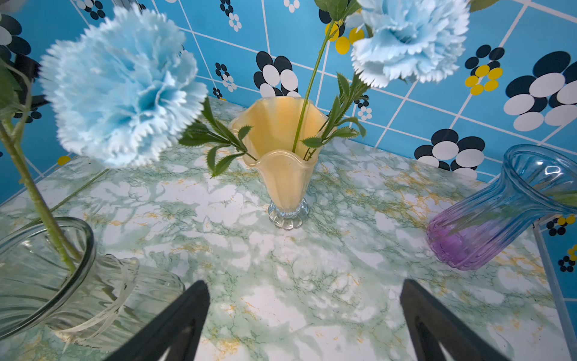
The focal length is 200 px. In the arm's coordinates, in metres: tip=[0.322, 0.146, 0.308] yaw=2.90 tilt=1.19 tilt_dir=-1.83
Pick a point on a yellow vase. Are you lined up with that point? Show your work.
Yellow vase: at (282, 175)
Where the gripper would land, going straight down: (290, 345)
Error right in the image: about -0.020 m
Error up in the image: about 0.164 m
Image right, in the arm's axes = (cos(yaw), sin(yaw)) = (cos(2.90), sin(2.90)) = (-0.971, 0.239)
Image up, in the arm's axes = (-sin(yaw), cos(yaw)) = (-0.239, -0.971)
Move = error right * image right + error up * image up = -0.020 * (-0.971, 0.239) + 0.164 * (-0.239, -0.971) = (-0.020, -0.164) m
Target = tip + move = (0.322, 0.146) + (-0.020, -0.164) = (0.302, -0.018) m
Distance to move = sqrt((-0.020)^2 + (-0.164)^2) = 0.165 m
Lined up (within 0.02 m)? 0.165 >= 0.02, so no
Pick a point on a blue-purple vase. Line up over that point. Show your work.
Blue-purple vase: at (499, 215)
Where the gripper would land, going straight down: (290, 345)
Error right in the image: about 0.305 m
Error up in the image: about 0.137 m
Image right, in the arm's axes = (cos(yaw), sin(yaw)) = (cos(2.90), sin(2.90)) = (-0.971, 0.239)
Image up, in the arm's axes = (-sin(yaw), cos(yaw)) = (-0.239, -0.971)
Move = error right * image right + error up * image up = 0.305 * (-0.971, 0.239) + 0.137 * (-0.239, -0.971) = (-0.329, -0.060) m
Target = tip + move = (0.322, 0.146) + (-0.329, -0.060) = (-0.007, 0.086) m
Distance to move = sqrt((-0.329)^2 + (-0.060)^2) = 0.334 m
Lined up before the move (within 0.02 m)? 0.334 >= 0.02, so no
